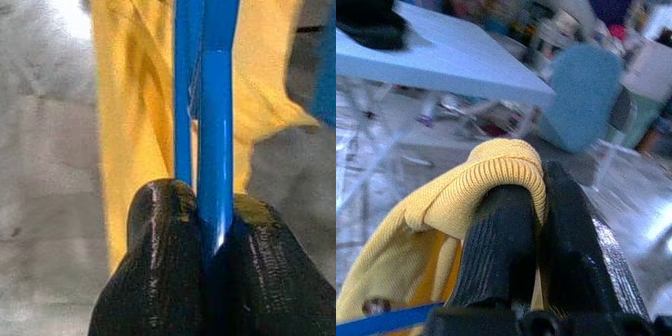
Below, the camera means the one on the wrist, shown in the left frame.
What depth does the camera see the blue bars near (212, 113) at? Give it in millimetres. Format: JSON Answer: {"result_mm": 84}
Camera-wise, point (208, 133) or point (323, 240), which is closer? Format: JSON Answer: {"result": "point (208, 133)"}
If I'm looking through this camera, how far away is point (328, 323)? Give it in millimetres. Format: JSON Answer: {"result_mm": 60}
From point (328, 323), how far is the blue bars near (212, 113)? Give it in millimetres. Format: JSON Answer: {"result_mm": 41}
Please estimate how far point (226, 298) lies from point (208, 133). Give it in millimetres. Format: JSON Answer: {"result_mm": 30}
